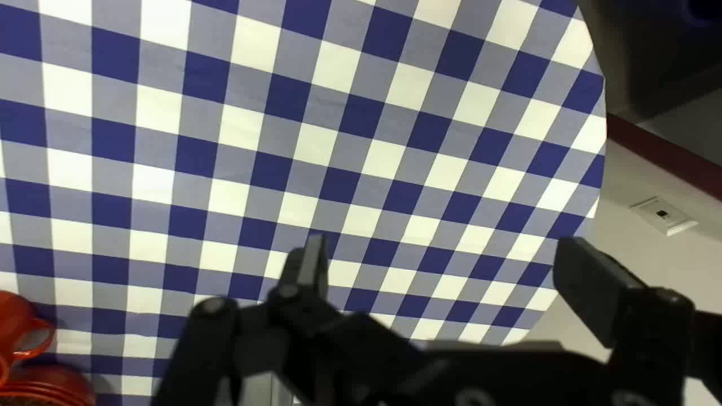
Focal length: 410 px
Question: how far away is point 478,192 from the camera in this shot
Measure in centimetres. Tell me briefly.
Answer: The distance from the camera to point 478,192 is 51.7 centimetres.

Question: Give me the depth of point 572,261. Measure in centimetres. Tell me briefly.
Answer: From the lens, point 572,261 is about 14.9 centimetres away.

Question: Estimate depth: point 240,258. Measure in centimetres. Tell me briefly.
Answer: The z-distance from the camera to point 240,258 is 51.6 centimetres.

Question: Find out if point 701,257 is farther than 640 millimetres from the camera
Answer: Yes

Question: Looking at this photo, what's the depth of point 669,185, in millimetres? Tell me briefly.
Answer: Point 669,185 sits 1034 millimetres from the camera.

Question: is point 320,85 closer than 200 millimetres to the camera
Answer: No

